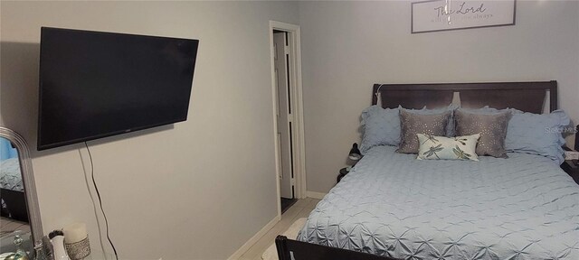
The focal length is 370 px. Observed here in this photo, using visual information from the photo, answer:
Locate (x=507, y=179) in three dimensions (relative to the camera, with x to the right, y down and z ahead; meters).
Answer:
(1.44, 0.32, 2.44)

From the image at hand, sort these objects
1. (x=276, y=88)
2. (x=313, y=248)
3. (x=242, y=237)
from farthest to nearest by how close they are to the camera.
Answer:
(x=276, y=88) > (x=242, y=237) > (x=313, y=248)

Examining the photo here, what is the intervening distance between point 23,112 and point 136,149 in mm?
626

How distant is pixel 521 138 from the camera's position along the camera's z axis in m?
3.02

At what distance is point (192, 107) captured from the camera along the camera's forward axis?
2494 mm

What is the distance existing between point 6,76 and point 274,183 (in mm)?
2482

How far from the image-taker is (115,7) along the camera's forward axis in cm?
194

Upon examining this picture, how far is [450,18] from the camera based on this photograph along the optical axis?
134 inches

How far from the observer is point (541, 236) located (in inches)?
66.1

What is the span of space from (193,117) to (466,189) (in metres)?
1.82

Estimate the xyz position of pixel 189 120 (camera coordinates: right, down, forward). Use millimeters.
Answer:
(-669, -64, 2480)

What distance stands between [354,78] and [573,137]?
2.00 meters

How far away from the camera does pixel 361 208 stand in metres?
2.04

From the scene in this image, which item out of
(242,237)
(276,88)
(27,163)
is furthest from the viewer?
(276,88)

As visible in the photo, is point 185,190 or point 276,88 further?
point 276,88

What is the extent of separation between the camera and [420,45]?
3572 millimetres

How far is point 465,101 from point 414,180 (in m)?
1.37

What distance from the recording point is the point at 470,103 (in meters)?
3.44

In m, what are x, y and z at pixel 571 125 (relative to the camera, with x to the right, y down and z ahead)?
(2.43, -0.04, 3.19)

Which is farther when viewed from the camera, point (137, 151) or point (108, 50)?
point (137, 151)

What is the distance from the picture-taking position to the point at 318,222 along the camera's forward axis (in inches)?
78.6

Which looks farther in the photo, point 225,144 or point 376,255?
point 225,144

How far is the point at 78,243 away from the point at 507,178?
8.32 ft
